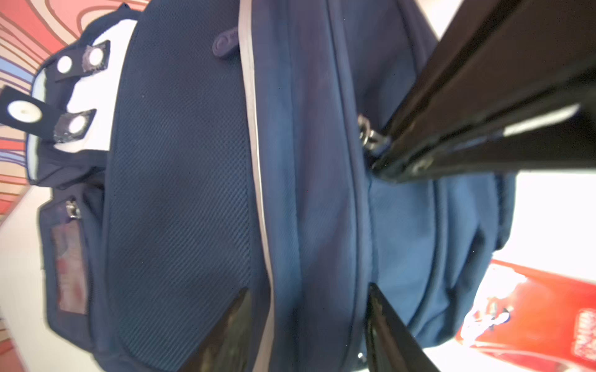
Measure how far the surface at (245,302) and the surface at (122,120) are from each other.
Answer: ~144 millimetres.
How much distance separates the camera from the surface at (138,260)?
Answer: ~122 millimetres.
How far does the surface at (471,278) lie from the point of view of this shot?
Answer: ~113 millimetres.
